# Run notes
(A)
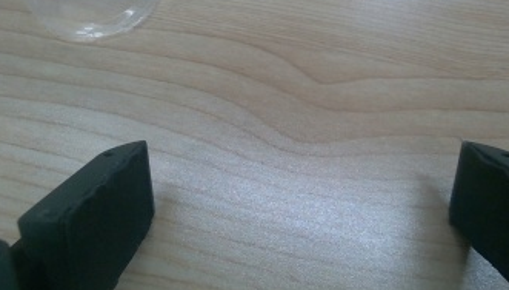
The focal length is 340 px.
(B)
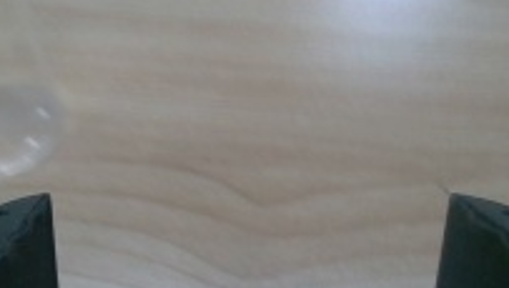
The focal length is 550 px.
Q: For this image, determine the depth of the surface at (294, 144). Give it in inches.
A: 7.2
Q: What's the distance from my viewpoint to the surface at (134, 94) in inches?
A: 7.8
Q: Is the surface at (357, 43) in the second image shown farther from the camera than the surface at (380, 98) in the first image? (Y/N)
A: Y
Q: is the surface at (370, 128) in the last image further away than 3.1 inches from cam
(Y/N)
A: Y
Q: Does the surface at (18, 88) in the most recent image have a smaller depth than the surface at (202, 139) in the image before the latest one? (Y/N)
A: N
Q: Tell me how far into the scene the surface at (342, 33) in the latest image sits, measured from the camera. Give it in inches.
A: 8.6
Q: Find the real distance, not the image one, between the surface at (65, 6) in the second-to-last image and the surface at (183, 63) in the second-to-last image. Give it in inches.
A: 2.4
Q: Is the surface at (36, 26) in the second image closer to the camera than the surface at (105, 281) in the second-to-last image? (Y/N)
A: N
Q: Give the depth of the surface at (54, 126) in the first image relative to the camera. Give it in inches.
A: 4.6
